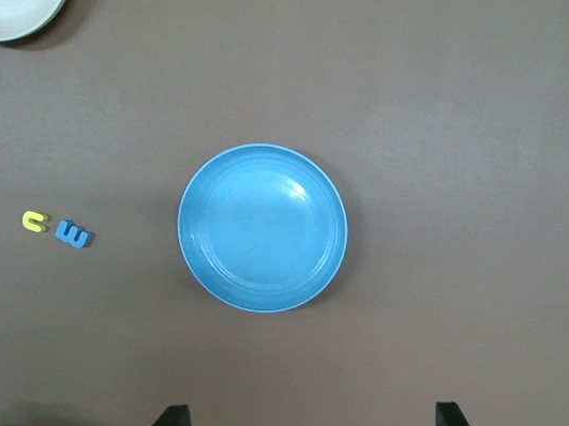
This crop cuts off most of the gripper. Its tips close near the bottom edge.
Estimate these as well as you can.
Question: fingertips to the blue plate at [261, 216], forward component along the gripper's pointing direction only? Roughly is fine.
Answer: Close to 14 in.

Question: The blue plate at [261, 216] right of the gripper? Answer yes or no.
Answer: no

